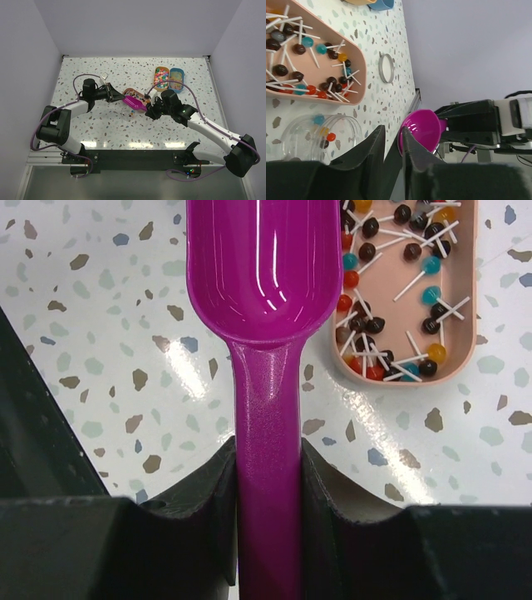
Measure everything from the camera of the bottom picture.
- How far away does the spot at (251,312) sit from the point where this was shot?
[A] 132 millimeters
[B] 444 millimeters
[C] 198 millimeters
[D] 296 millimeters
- A
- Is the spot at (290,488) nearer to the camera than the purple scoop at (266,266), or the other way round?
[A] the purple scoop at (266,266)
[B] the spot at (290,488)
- B
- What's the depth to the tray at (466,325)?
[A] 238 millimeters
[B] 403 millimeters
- A
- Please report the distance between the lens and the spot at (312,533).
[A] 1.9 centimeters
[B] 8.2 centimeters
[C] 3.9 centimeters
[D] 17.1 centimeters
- B
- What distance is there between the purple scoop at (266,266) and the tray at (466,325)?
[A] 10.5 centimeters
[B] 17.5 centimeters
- B
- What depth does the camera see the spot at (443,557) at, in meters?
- 0.031 meters.
